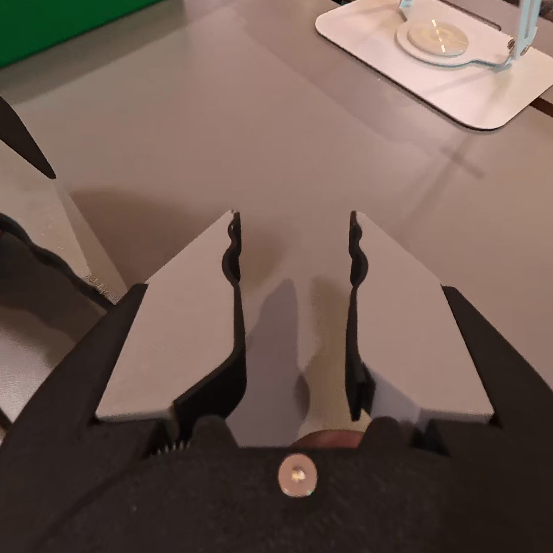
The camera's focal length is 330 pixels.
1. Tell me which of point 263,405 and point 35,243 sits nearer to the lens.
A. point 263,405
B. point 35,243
B
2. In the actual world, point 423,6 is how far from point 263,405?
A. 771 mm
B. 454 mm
B
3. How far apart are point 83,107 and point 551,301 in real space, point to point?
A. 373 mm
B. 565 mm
A
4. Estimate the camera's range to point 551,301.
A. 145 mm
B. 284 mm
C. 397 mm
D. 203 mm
D
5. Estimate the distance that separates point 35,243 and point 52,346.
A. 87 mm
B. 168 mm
A
